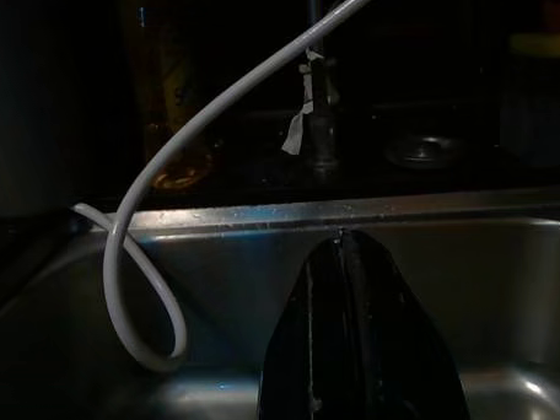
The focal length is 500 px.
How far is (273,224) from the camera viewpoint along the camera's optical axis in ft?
1.539

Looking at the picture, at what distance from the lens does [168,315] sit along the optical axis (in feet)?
1.605

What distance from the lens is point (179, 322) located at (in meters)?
0.434

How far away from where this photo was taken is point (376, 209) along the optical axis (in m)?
0.458

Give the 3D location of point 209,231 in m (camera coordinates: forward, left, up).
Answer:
(0.474, 0.066, -0.019)

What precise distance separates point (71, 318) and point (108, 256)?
15.1 cm

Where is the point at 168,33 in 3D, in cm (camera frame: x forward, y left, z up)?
(44.8, 10.2, 16.1)

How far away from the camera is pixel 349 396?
0.218 feet

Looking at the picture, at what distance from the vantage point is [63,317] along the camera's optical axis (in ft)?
1.455

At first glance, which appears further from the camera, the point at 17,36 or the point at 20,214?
the point at 20,214

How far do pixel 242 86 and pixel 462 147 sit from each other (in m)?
0.249

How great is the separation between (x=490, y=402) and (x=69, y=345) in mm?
390

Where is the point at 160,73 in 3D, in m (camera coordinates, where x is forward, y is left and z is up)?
(0.455, 0.110, 0.126)

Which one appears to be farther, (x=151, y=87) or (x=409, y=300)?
(x=151, y=87)

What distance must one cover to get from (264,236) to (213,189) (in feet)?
0.264

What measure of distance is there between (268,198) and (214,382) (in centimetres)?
19.9

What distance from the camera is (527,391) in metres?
0.469

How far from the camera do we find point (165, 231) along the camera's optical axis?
0.480 metres

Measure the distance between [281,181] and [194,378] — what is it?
22.1 centimetres

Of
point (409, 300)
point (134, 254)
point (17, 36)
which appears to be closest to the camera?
point (409, 300)

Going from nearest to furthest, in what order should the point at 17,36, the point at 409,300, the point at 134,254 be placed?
1. the point at 409,300
2. the point at 17,36
3. the point at 134,254

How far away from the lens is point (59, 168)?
0.471 meters
